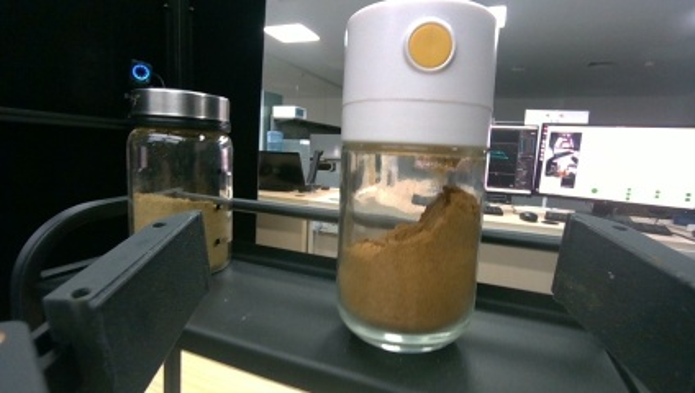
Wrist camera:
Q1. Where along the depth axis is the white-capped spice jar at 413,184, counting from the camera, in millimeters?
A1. Its depth is about 122 mm.

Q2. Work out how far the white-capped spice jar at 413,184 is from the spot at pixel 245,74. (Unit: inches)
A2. About 55.4 in apart.

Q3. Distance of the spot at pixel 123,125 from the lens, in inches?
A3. 48.9 in from the camera.

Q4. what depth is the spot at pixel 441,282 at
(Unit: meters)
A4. It's about 0.124 m away.

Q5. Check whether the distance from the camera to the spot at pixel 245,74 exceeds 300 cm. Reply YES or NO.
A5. NO

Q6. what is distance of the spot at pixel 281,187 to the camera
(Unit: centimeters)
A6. About 208.7 cm from the camera.

